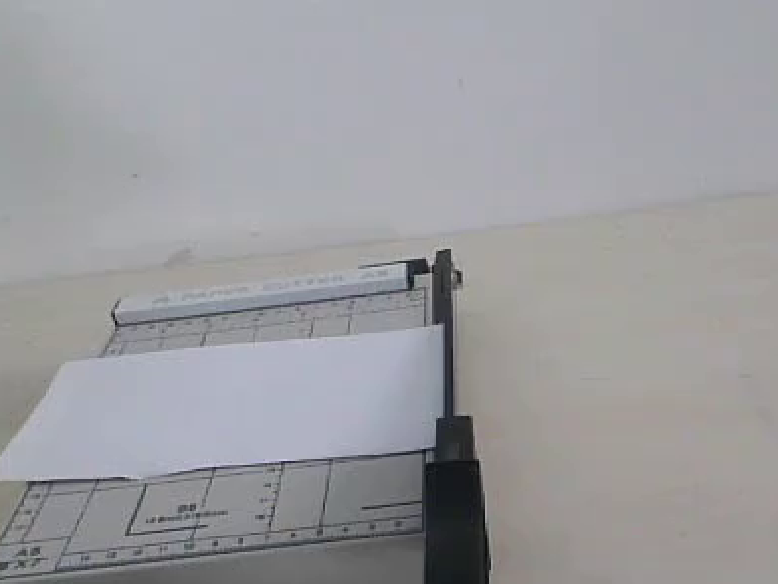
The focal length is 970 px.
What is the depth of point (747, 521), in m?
0.402
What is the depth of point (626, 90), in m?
0.635
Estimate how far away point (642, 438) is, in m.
0.460
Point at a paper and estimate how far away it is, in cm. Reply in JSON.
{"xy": [323, 396], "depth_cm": 44.9}
